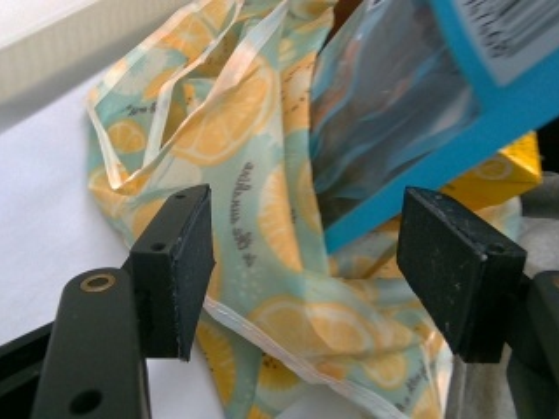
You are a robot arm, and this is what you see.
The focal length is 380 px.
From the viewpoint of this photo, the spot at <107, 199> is 17.0 cm away.
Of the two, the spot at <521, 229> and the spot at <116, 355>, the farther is the spot at <521, 229>.
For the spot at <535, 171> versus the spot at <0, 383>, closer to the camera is the spot at <0, 383>.
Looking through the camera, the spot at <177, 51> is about 21.8 cm away.
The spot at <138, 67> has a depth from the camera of 20.9 cm.
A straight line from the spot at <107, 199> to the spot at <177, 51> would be 10.1 cm long.
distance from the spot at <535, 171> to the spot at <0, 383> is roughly 19.1 cm
